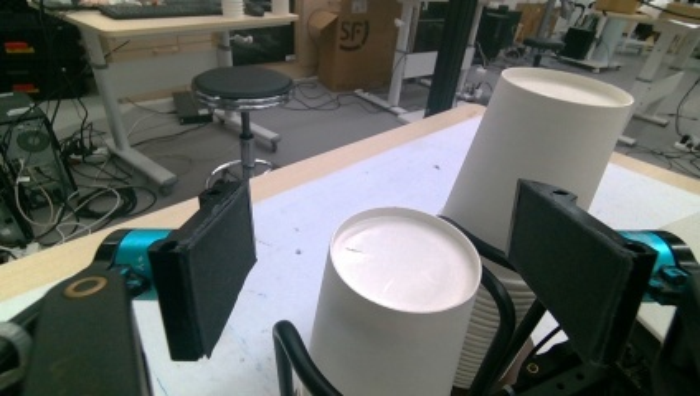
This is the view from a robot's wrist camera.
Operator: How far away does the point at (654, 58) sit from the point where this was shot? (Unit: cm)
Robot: 218.5 centimeters
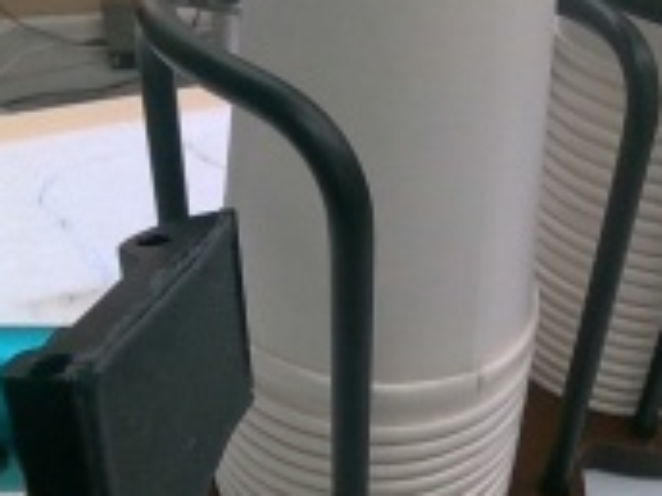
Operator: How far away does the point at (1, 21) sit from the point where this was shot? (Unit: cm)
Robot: 238.1 centimeters
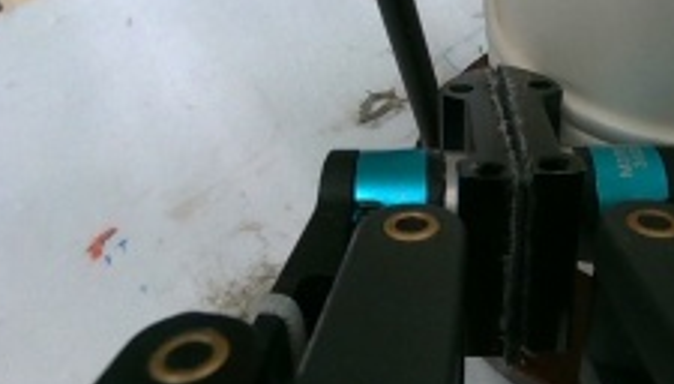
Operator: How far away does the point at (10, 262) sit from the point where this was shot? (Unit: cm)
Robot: 18.2 centimeters
